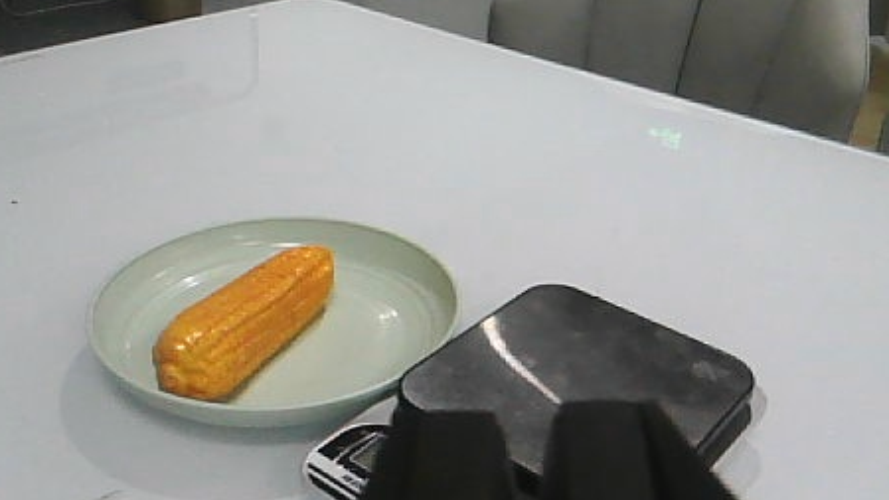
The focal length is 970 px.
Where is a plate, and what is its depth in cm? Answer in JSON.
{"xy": [390, 313], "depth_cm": 57.2}
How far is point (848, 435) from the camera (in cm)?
51.2
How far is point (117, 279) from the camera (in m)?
0.548
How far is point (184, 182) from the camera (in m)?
0.724
